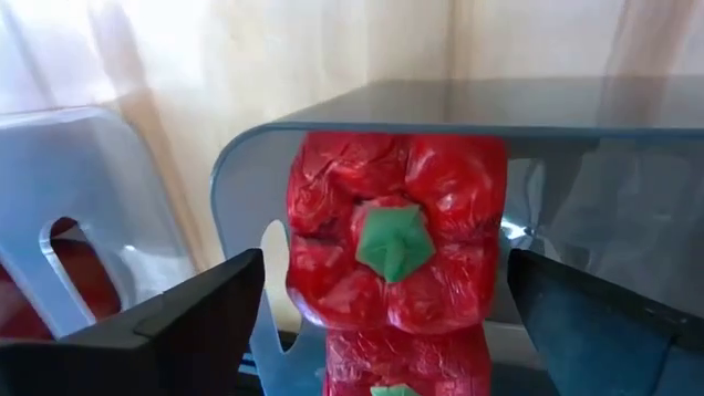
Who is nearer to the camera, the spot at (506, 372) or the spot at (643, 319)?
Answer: The spot at (643, 319) is nearer.
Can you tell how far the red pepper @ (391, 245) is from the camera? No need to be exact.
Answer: 0.09 m, roughly.
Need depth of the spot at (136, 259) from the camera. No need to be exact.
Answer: About 0.22 m.
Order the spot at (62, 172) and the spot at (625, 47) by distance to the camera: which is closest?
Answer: The spot at (625, 47) is closer to the camera.
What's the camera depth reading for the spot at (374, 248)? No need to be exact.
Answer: 0.09 m.
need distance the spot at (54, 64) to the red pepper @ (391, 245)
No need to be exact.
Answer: About 0.21 m apart.
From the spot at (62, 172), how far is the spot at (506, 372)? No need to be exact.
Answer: Straight line: 0.26 m.
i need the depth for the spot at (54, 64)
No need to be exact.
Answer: I'd say 0.19 m.
